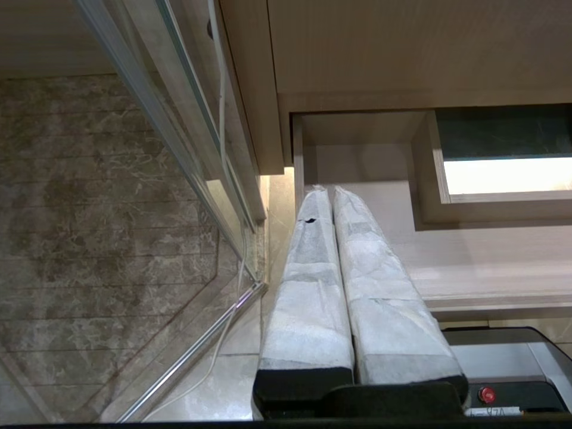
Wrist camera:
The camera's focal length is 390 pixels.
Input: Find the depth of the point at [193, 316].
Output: The point at [193, 316] sits about 97 cm away.
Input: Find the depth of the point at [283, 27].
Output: The point at [283, 27] sits about 52 cm away.
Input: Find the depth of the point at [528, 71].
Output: The point at [528, 71] sits about 61 cm away.
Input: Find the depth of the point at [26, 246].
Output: The point at [26, 246] sits about 105 cm away.
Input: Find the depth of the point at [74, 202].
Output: The point at [74, 202] sits about 109 cm away.
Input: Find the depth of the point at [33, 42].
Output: The point at [33, 42] sits about 113 cm away.
